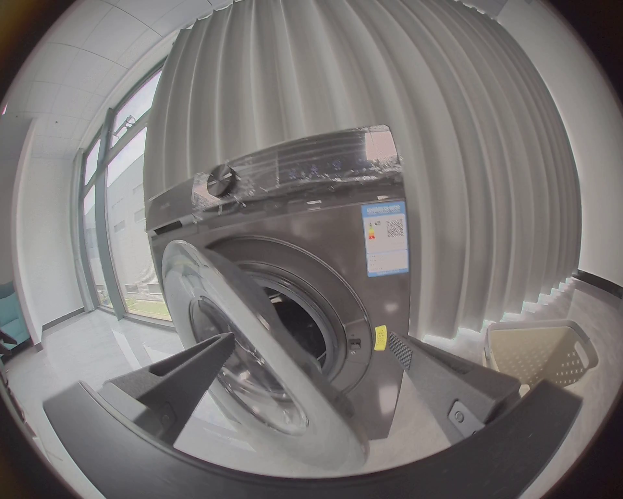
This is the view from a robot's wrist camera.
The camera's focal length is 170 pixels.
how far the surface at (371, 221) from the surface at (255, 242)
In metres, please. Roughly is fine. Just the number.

0.19

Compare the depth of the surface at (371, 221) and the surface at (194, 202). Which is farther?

surface at (194, 202)

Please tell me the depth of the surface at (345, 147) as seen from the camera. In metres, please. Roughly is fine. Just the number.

0.23

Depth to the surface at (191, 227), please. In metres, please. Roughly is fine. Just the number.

0.30

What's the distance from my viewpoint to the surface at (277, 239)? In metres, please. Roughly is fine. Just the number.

0.27

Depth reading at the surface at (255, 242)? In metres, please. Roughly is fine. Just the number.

0.28

